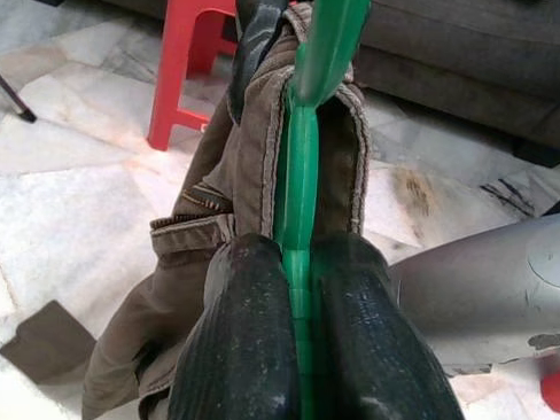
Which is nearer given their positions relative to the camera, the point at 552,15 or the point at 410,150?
the point at 552,15

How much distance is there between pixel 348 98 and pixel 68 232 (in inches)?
37.01

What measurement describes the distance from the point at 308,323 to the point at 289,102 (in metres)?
0.044

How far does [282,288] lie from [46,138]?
44.78 inches

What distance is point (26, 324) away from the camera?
31.09 inches

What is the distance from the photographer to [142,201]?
1.023 meters

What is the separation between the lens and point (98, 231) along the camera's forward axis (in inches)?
37.25

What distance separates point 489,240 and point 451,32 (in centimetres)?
92.5

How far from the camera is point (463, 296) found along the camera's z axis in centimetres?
31.0

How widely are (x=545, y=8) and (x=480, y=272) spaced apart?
99.2 cm

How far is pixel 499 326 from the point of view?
0.300m

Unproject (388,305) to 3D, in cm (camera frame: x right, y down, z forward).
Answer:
(1.6, 1.4, 6.9)

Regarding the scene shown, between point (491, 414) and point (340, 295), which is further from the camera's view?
point (491, 414)

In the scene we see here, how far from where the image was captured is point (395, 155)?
4.173ft

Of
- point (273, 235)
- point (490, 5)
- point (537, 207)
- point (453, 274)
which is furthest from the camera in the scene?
point (537, 207)

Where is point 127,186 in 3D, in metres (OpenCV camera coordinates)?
(-0.348, -0.054, 1.037)

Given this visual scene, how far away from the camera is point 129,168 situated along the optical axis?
107.0 centimetres

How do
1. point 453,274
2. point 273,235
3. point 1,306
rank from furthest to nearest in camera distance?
point 1,306 → point 453,274 → point 273,235

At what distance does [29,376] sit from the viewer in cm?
74.1

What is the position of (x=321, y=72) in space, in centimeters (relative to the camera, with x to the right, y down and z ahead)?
(0.7, -2.2, 7.4)

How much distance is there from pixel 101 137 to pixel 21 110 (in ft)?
0.620

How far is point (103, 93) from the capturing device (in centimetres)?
119.7
